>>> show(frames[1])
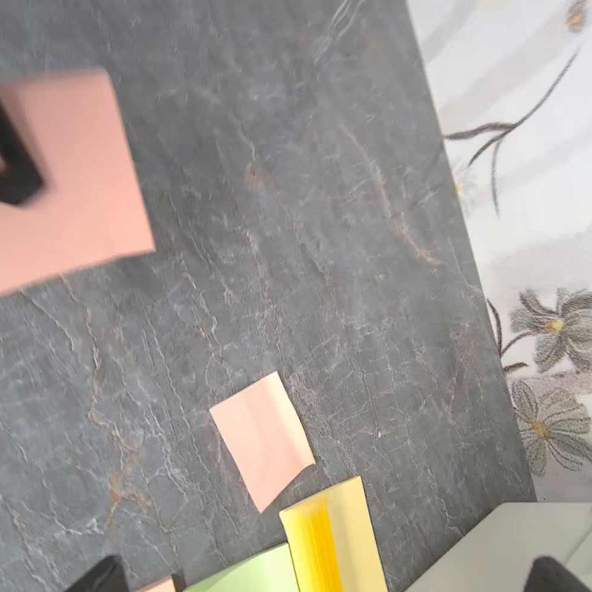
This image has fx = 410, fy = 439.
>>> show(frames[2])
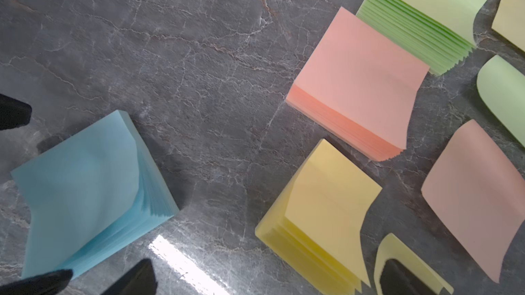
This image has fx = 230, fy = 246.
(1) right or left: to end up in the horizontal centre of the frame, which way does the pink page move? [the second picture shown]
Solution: left
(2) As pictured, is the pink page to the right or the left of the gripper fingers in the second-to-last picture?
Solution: left
